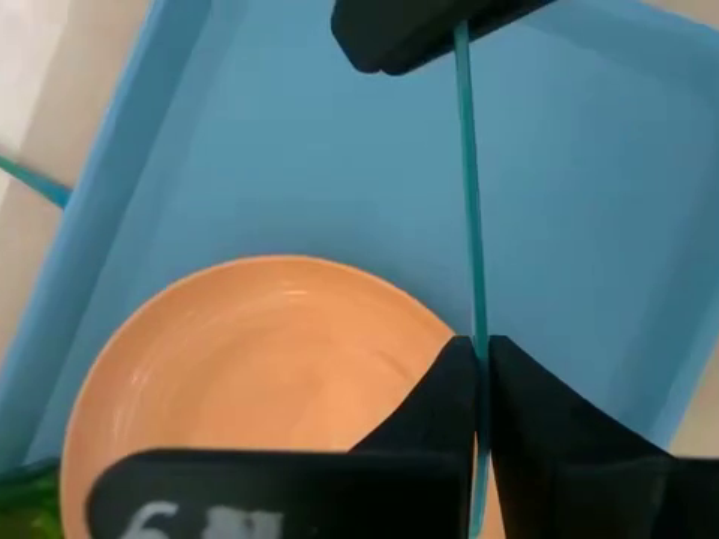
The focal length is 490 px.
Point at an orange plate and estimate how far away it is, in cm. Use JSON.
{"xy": [268, 358], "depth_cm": 27.0}
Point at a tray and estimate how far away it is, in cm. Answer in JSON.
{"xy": [271, 151], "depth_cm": 28.6}
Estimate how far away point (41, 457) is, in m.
0.297
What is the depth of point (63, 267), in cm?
27.8
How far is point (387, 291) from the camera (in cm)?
25.7
